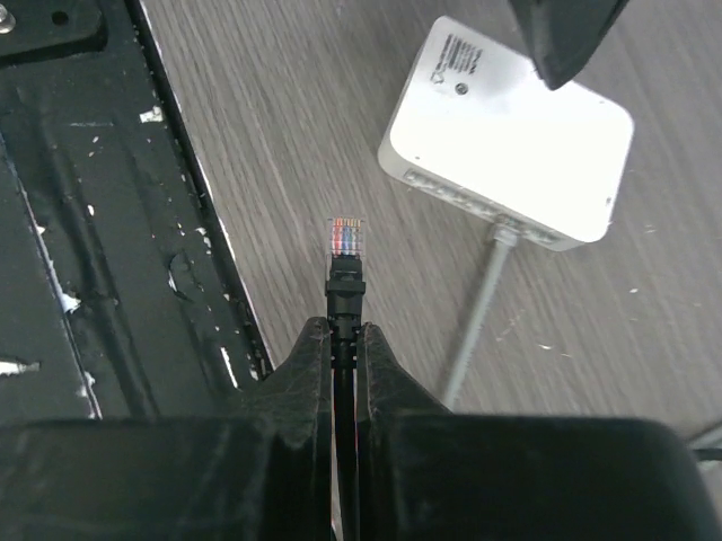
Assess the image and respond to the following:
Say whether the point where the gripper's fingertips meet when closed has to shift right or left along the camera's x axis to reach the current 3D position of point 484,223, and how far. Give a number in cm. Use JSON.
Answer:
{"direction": "right", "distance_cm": 6.1}

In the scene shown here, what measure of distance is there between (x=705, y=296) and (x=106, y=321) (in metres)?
0.28

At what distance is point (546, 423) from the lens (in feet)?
0.11

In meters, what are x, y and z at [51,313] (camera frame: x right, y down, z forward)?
(-0.115, 0.016, 0.179)

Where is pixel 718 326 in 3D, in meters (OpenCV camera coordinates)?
(0.179, 0.028, 0.242)

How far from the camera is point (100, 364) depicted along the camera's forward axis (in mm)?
181

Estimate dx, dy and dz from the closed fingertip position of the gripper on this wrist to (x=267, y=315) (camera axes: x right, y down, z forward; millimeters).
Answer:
(-34, -2, 49)

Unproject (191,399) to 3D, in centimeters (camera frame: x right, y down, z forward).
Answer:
(-6.5, 5.0, 18.6)

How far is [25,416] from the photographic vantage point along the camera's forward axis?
172 mm

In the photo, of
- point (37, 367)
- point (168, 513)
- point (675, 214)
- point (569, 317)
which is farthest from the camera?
point (675, 214)

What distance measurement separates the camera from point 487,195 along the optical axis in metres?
0.20

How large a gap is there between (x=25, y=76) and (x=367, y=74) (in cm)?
14.0

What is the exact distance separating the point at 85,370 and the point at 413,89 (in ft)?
0.55

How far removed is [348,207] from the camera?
21.2 centimetres

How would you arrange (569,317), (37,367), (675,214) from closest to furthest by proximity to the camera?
1. (37,367)
2. (569,317)
3. (675,214)

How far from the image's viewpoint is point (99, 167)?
0.632 ft

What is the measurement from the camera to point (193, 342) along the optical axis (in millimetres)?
190

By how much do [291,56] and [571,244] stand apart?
5.89 inches

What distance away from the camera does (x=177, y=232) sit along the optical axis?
0.20 metres

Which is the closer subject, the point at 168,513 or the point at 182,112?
the point at 168,513

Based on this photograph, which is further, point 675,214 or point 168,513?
point 675,214

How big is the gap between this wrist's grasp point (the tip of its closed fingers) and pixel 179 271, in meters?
0.08

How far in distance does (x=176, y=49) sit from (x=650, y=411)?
269 mm

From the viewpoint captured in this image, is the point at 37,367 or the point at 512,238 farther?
the point at 512,238

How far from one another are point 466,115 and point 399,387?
0.15 meters

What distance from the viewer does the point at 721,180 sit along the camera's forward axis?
0.26m

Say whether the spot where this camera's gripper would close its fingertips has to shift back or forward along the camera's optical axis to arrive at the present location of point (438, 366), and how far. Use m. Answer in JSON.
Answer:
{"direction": "forward", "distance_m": 0.060}
